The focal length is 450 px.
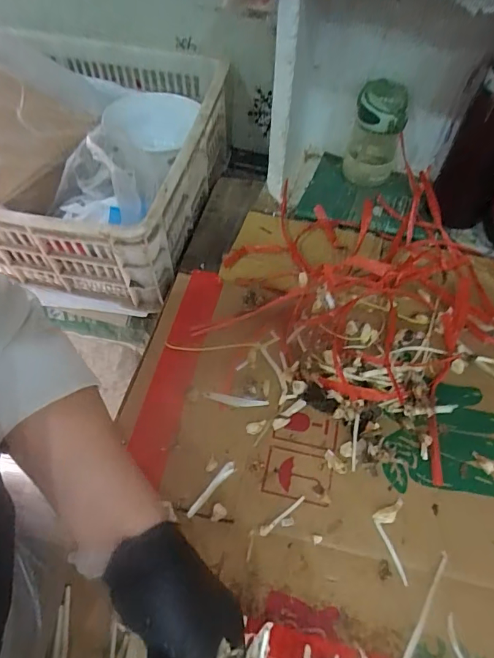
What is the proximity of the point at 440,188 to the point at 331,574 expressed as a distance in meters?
0.612

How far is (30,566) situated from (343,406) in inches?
13.61

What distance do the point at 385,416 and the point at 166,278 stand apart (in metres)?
0.359

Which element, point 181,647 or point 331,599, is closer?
point 181,647

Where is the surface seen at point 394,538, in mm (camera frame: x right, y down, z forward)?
(148, 211, 458)

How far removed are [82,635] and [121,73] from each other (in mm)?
914

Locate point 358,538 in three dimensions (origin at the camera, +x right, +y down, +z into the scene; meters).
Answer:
(0.113, 0.213, 0.460)

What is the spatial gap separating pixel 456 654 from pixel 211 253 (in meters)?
0.554

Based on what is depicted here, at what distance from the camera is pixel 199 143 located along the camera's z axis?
72.4 cm

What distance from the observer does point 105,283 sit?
2.166 feet

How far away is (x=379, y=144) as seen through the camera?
32.72 inches

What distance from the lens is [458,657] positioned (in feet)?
1.328

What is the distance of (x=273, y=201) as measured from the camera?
76.7cm

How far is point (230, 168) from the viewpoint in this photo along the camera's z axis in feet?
3.240

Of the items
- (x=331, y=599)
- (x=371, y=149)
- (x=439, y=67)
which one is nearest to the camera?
(x=331, y=599)

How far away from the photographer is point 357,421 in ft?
1.705

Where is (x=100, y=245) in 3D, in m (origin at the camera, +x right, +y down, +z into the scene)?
(-0.186, -0.105, 0.577)

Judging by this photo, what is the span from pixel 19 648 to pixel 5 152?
59.7cm

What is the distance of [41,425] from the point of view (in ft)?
1.090

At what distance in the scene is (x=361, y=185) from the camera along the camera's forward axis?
815mm

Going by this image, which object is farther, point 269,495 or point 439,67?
point 439,67

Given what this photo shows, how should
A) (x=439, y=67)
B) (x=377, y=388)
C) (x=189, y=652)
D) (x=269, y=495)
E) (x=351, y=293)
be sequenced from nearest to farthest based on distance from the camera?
(x=189, y=652) < (x=269, y=495) < (x=377, y=388) < (x=351, y=293) < (x=439, y=67)

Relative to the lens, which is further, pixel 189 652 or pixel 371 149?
pixel 371 149
